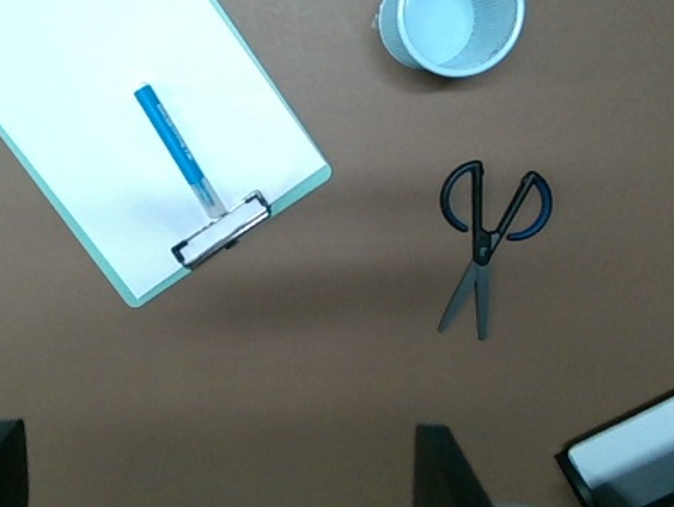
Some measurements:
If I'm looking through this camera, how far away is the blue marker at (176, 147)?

The camera is 547 millimeters from the blue marker at (176, 147).

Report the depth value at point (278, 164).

It's about 572 millimeters away.

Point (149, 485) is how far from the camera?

642 millimeters, roughly.

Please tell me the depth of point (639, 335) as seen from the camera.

About 644 millimeters.

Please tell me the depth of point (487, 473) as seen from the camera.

Close to 668 millimeters.

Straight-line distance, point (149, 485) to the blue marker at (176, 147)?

The distance is about 332 millimeters.

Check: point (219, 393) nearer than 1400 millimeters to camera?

Yep

